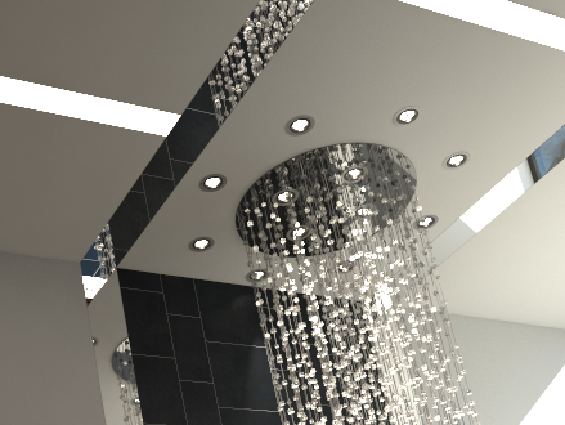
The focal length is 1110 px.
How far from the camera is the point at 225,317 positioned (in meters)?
8.78

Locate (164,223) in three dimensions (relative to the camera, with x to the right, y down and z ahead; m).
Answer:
(-0.84, 0.07, 8.16)

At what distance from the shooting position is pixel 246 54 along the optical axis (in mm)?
6998

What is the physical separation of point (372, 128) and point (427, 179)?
83cm

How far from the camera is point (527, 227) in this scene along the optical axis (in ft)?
30.5

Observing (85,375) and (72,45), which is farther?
(85,375)

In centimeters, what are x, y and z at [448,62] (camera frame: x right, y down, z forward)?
(99, -85, 748)

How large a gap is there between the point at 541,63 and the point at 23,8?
3.27 meters

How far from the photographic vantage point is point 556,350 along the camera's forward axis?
10.8 metres

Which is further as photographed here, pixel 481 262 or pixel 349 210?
pixel 481 262

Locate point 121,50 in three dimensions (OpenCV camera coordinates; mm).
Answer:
(-914, -871, 6727)

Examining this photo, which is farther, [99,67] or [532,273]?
[532,273]

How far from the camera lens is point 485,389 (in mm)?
9954

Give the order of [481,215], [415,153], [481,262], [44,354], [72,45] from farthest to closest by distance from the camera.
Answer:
[481,262] → [481,215] → [415,153] → [44,354] → [72,45]

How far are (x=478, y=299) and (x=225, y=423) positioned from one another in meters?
2.97

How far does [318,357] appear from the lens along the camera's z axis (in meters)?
8.24

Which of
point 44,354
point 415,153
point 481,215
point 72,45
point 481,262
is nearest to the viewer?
point 72,45

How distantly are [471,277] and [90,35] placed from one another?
4.42m

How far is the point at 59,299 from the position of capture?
316 inches

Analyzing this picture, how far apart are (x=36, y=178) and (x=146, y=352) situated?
5.01 feet

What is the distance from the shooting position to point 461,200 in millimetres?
8778

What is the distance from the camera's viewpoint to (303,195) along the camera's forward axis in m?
8.25

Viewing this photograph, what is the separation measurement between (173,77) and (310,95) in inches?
36.2
